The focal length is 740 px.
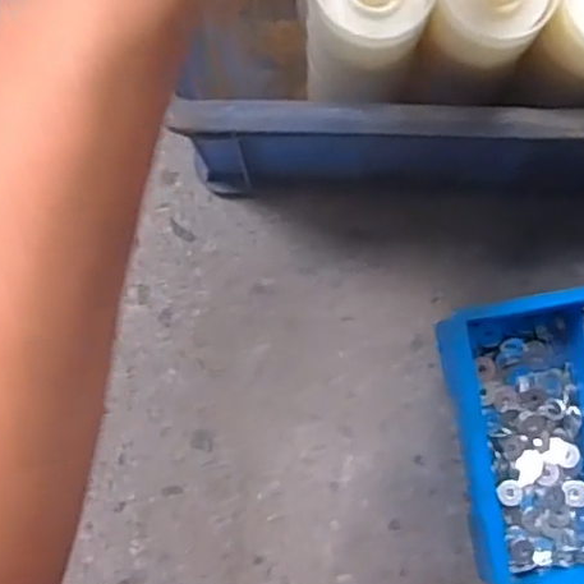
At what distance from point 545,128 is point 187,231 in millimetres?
252

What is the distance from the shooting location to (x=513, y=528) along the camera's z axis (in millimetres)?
483

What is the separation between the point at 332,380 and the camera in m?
0.519

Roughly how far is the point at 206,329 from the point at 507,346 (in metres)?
0.210

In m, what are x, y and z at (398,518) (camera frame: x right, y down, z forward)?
(0.076, 0.162, 0.512)

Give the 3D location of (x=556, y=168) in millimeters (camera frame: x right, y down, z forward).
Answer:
(183, -85, 510)

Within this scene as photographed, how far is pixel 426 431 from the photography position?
51.2 centimetres

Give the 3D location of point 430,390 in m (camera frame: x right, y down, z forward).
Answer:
(0.098, 0.069, 0.514)

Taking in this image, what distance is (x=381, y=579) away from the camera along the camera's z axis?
511mm

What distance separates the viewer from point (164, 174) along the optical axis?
1.769 feet

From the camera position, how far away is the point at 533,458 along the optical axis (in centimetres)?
48.6

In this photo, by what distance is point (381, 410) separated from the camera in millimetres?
516

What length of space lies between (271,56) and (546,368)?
0.923ft

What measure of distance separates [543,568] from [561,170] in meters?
0.276

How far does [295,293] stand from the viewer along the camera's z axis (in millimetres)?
524

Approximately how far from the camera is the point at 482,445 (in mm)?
438
